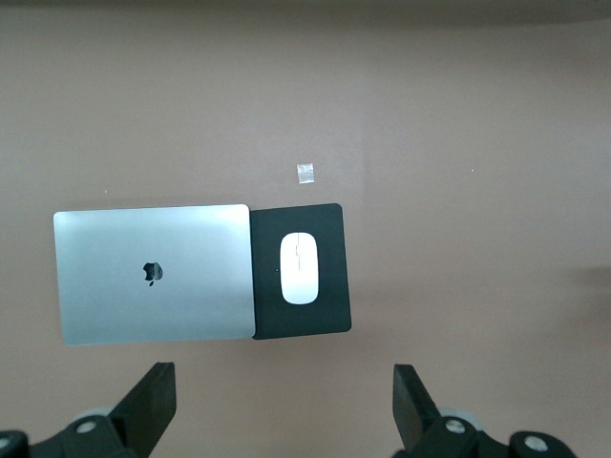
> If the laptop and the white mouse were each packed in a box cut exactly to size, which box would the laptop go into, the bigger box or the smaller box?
the bigger box
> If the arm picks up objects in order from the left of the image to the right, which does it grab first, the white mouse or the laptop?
the laptop
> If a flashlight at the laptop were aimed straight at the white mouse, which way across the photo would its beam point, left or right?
right
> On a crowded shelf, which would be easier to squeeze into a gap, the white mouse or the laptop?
the white mouse
